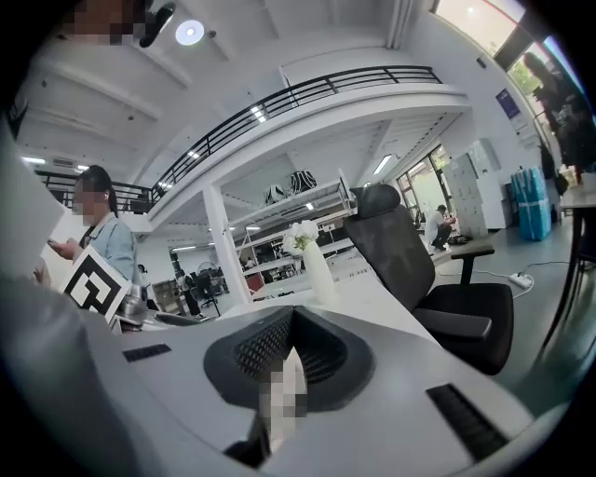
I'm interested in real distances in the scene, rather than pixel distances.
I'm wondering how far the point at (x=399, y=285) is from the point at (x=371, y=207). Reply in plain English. The Euclidean distance from the point at (x=371, y=207) to the point at (x=399, y=285) measures 38 centimeters.
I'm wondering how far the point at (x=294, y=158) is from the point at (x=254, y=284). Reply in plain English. The Euclidean distance from the point at (x=254, y=284) to the point at (x=294, y=158) measures 244 centimeters.
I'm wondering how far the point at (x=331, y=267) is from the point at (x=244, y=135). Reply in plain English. The Euclidean distance from the point at (x=244, y=135) to the point at (x=331, y=267) measures 252 centimeters.
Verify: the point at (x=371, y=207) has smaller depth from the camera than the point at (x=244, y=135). Yes
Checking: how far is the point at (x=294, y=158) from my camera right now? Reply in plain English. The point at (x=294, y=158) sits 240 centimeters from the camera.
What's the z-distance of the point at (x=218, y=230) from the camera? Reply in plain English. Along the camera's viewing axis, the point at (x=218, y=230) is 205 centimeters out.
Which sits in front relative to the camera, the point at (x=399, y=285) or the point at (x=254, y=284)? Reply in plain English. In this photo, of the point at (x=399, y=285) and the point at (x=254, y=284), the one closer to the camera is the point at (x=399, y=285).
